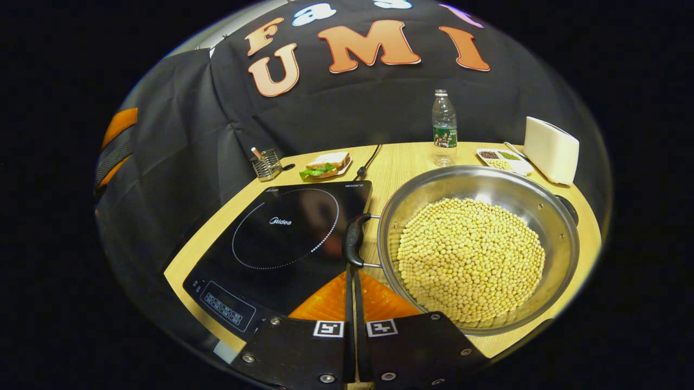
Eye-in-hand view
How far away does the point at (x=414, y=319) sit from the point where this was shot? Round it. 0.06 metres
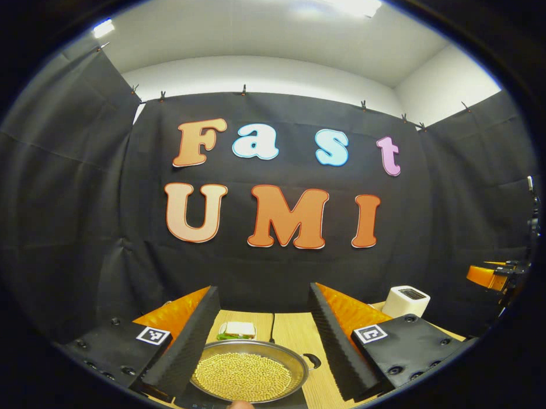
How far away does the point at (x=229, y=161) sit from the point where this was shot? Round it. 0.87 metres
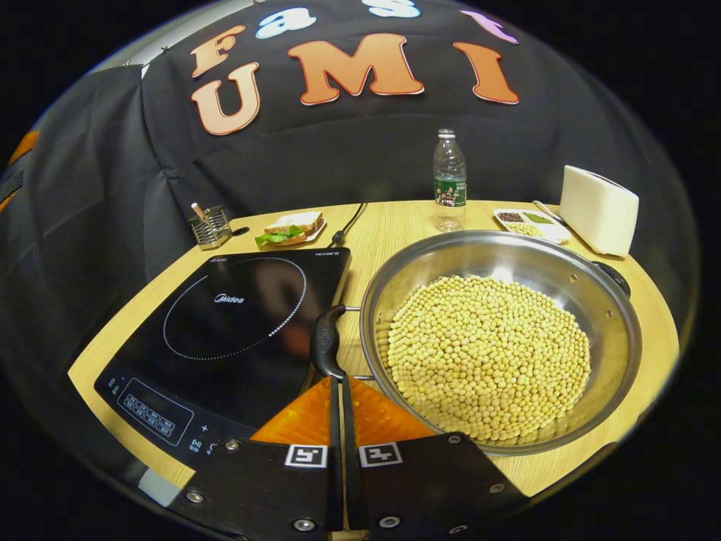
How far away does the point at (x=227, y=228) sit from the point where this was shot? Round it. 0.53 metres
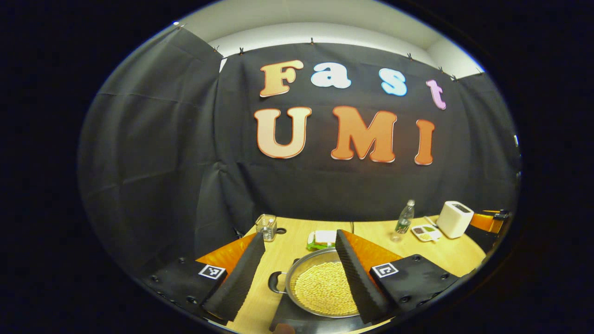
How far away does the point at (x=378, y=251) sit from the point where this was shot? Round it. 0.08 metres
